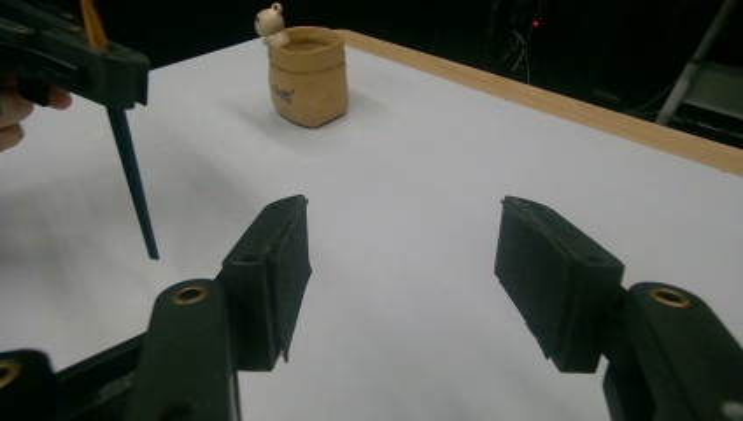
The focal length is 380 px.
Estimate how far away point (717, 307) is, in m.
0.217
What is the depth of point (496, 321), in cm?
21.5
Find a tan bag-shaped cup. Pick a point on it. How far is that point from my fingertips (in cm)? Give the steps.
Where the fingertips would meet: at (401, 232), depth ≈ 11.2 cm
Tan bag-shaped cup: at (307, 83), depth ≈ 35.6 cm
Forward = object depth - fingertip depth = 35.6 - 11.2 = 24.4 cm
Right of the fingertips ≈ -6.8 cm
Down from the fingertips ≈ -12.5 cm
Straight-line distance = sqrt(forward^2 + right^2 + down^2) = sqrt(24.4^2 + (-6.8)^2 + (-12.5)^2) = 28.2 cm
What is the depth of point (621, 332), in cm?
6.7
